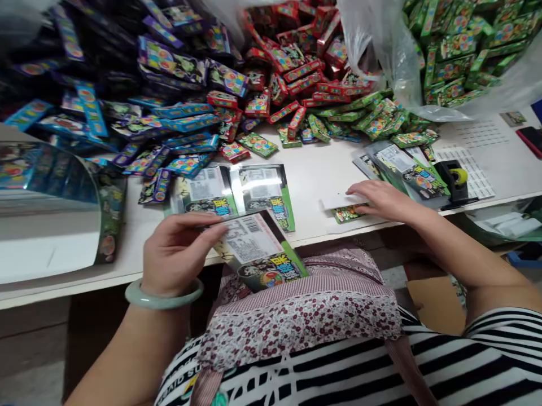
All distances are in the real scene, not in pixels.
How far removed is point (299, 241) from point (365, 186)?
0.186 meters

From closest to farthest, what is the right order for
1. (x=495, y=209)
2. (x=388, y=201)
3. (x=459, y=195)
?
(x=388, y=201)
(x=459, y=195)
(x=495, y=209)

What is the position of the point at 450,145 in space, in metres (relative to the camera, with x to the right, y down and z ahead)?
(0.519, -0.233, 0.403)

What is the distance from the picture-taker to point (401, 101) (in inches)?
12.48

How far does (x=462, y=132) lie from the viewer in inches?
16.34

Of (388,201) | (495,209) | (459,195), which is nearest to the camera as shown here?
(388,201)

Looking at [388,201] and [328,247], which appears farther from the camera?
[328,247]

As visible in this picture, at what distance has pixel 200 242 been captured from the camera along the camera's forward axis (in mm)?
238

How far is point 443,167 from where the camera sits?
317 mm

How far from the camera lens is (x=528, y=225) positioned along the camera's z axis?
36.0 centimetres

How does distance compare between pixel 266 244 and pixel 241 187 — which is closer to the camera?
pixel 266 244

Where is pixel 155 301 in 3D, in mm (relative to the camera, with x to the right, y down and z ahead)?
(-112, 136, 241)

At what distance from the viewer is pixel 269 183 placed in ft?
1.329

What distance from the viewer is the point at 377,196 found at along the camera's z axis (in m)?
0.263

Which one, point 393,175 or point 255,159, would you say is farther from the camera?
point 255,159

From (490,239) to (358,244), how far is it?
1.324 feet

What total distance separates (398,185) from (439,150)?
24.1 centimetres

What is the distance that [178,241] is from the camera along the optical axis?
0.816 feet

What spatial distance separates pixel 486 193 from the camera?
32.9cm

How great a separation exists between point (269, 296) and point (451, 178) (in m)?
0.470

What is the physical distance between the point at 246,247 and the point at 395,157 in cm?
38.2

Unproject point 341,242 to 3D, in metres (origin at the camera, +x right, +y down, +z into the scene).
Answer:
(0.176, 0.137, 0.441)

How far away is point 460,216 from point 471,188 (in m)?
0.107
